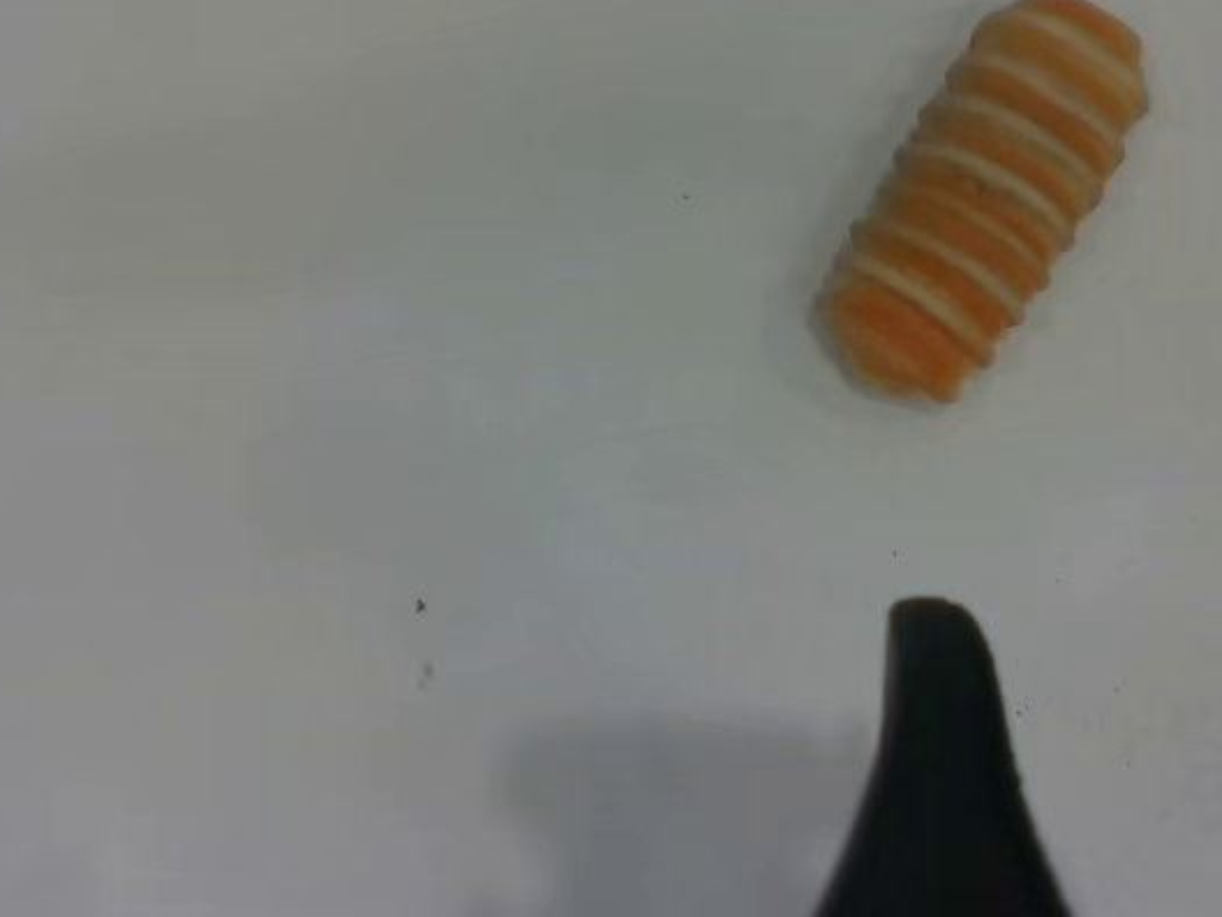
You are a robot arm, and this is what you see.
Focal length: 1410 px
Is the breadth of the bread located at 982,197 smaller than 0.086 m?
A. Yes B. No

A

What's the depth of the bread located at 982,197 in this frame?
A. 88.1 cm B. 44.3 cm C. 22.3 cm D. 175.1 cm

B

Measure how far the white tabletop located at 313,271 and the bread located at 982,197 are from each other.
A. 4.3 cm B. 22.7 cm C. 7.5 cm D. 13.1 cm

B

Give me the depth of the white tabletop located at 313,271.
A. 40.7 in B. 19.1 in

B

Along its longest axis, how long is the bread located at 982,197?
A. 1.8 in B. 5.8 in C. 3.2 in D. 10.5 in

B

